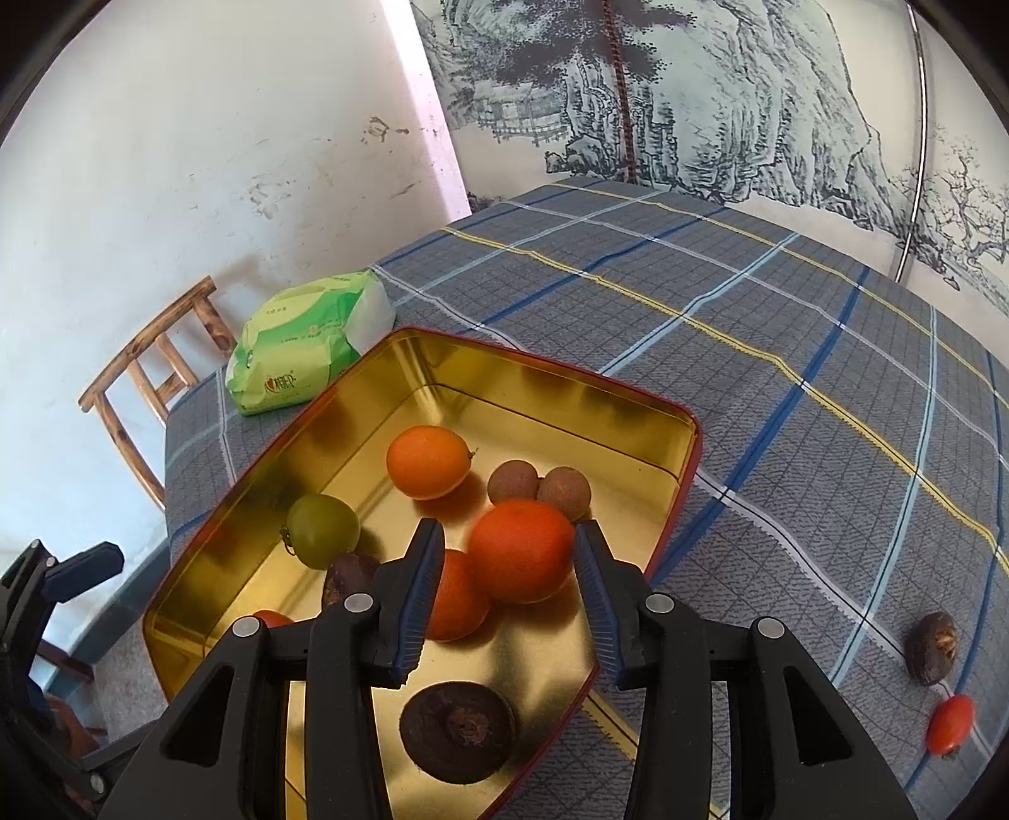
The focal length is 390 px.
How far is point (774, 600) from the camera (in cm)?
12.6
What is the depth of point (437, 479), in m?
0.175
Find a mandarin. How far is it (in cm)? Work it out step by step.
Position in the image: (429, 459)
Edge pixels: (399, 489), (455, 433)
Span in pixels = √((455 − 399)² + (489 − 433)²) = 79 px
True span ≈ 3.7 cm
Distance from the camera = focal length × true span / span in pixels = 390 × 3.7 / 79 = 18.3 cm
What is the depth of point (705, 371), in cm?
21.8
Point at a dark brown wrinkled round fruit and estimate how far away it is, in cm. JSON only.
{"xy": [457, 730], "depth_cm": 10.0}
